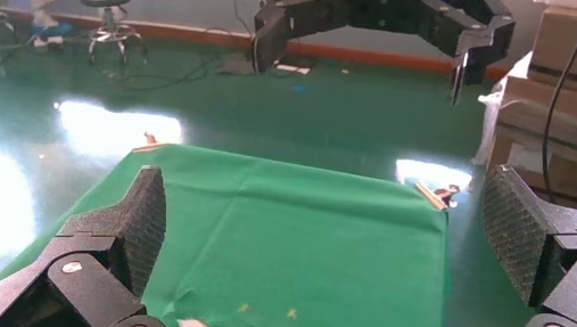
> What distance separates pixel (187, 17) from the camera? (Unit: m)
3.66 metres
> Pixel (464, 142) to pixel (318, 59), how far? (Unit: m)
1.36 metres
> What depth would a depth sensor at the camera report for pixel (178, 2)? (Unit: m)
3.63 metres
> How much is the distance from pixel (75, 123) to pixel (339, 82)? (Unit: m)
1.63 metres
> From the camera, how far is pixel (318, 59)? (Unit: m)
3.58 metres
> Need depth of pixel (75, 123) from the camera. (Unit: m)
2.80 metres
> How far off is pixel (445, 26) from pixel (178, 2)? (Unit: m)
3.62 metres
